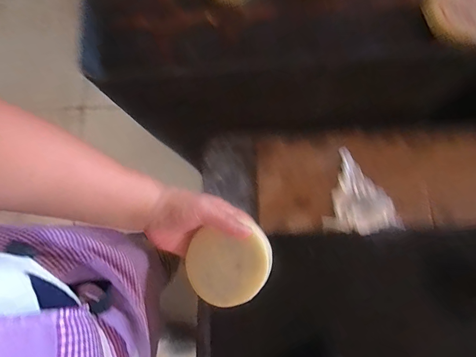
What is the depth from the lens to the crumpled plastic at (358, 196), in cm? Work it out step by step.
Opposite edges: (346, 148), (346, 233)
Actual span across the line of sight: about 14.9 cm
Apparent span = 233 - 148 = 85 px
Focal length: about 320 px
Depth = focal length * actual span / apparent span = 320 * 14.9 / 85 = 56.1 cm
